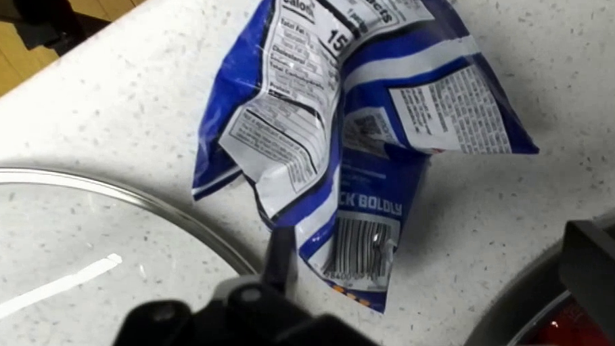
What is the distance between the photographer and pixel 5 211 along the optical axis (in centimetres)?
25.1

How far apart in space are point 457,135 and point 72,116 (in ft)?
0.582

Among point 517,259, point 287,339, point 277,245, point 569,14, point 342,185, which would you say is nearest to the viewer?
point 287,339

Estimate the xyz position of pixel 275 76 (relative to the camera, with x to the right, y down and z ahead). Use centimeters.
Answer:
(-1.3, -4.0, 20.4)

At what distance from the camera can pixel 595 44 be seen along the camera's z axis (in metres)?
0.231

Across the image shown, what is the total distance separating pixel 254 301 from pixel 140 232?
161mm

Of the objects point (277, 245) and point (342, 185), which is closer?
point (277, 245)

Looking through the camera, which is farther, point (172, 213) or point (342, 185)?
point (172, 213)

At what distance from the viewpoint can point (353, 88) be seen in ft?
0.645

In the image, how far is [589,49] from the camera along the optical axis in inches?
9.11

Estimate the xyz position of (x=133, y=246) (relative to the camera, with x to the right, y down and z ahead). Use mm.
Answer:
(-87, 37, 254)

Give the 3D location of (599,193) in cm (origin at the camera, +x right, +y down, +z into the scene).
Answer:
(15.0, 1.1, 24.6)

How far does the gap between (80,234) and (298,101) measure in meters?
0.135

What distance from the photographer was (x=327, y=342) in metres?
0.090

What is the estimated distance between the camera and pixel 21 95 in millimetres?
241

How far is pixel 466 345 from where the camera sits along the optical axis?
10.02 inches

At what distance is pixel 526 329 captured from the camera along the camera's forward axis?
0.650 feet

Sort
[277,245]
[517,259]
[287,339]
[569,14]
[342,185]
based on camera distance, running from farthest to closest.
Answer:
[517,259]
[569,14]
[342,185]
[277,245]
[287,339]

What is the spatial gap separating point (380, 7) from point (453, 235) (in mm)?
128

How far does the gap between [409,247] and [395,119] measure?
0.083 metres

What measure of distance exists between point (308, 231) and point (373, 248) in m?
0.029

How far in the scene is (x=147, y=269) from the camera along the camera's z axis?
0.841 feet

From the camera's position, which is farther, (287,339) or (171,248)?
(171,248)
